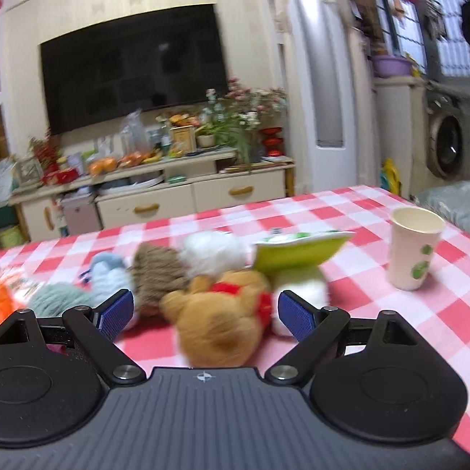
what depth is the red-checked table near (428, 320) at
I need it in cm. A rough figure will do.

Around 19 cm

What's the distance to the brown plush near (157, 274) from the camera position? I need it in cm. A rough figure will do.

Around 26 cm

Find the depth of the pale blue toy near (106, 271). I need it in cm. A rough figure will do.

Around 27 cm

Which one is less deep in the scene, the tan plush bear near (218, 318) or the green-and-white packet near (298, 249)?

The tan plush bear

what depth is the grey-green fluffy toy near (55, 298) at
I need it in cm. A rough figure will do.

Around 24 cm

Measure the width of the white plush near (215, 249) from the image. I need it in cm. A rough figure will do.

Around 7 cm

